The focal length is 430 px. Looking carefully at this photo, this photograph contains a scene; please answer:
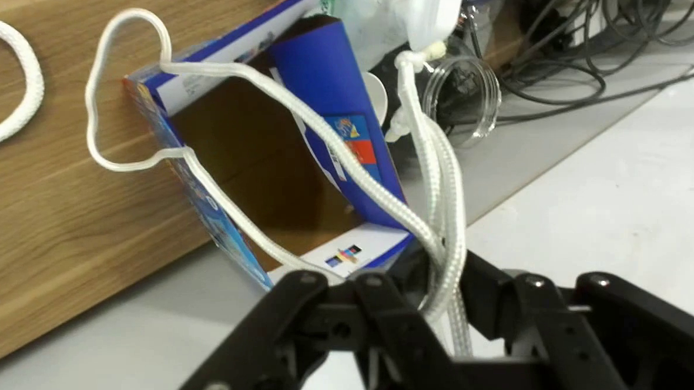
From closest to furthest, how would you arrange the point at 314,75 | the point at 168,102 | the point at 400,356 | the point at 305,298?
the point at 400,356, the point at 305,298, the point at 168,102, the point at 314,75

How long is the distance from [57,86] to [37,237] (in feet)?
0.543

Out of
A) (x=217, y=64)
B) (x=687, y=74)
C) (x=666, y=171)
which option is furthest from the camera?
(x=687, y=74)

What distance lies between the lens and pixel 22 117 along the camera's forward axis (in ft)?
1.434

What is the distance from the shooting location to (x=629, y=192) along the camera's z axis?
46.6 centimetres

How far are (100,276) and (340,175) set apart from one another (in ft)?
1.044

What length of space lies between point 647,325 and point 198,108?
1.676 feet

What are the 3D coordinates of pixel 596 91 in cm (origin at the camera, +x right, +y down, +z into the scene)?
(41.2, -17.1, 71.0)

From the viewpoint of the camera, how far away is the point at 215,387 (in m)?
0.085

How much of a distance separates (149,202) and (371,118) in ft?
1.011

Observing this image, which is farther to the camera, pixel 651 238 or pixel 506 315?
pixel 651 238

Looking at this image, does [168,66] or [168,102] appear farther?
[168,102]

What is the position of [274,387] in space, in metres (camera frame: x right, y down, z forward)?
(-0.015, 0.039, 0.087)

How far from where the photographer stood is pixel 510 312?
0.103 metres

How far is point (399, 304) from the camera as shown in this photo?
0.111m

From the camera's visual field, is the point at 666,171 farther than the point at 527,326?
Yes

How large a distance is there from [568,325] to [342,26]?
30.3cm

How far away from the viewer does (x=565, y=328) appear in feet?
0.315

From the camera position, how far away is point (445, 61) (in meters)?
0.546

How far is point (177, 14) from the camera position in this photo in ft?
1.626

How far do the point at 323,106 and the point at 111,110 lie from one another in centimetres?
25.2

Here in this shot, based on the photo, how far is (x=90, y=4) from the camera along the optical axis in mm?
451

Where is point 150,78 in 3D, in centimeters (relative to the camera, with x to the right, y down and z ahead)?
(-13.1, -7.8, 29.2)
